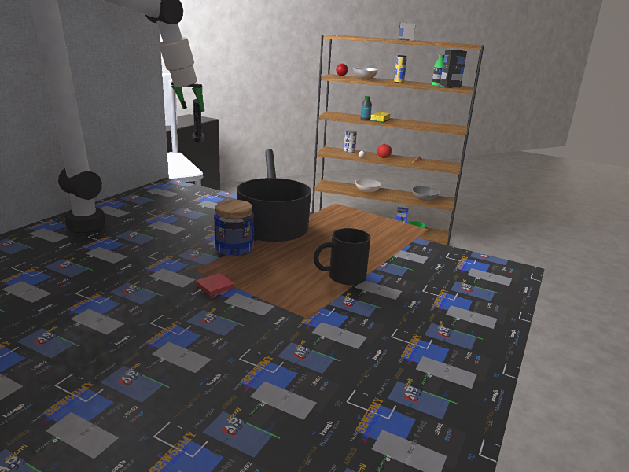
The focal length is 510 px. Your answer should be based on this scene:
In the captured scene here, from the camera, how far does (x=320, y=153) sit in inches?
113.30

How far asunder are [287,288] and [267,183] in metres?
0.380

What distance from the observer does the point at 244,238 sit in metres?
1.043

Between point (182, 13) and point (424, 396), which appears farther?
point (182, 13)

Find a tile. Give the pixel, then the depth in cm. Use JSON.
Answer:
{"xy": [215, 284], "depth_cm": 92.8}

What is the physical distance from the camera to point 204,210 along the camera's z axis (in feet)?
4.211

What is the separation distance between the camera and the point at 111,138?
129.7 centimetres

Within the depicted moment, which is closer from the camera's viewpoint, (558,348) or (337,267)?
(337,267)

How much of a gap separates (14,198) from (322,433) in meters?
0.876

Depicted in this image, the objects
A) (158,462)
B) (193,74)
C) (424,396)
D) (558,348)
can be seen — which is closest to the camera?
(158,462)

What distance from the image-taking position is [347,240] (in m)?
1.009

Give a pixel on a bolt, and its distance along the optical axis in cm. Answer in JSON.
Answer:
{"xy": [197, 134], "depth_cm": 135.5}

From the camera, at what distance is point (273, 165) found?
4.279ft

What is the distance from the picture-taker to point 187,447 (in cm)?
59.6

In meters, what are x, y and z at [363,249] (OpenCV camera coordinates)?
(0.091, 0.026, 0.949)

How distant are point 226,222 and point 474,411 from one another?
581 millimetres

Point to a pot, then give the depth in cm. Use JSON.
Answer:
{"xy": [277, 214], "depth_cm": 110.5}

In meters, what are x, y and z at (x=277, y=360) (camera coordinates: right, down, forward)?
(-0.055, 0.184, 0.751)

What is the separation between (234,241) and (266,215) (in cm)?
10.7

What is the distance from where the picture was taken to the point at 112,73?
4.119 ft

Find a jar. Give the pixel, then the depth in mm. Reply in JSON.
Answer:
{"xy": [233, 227], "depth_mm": 1024}
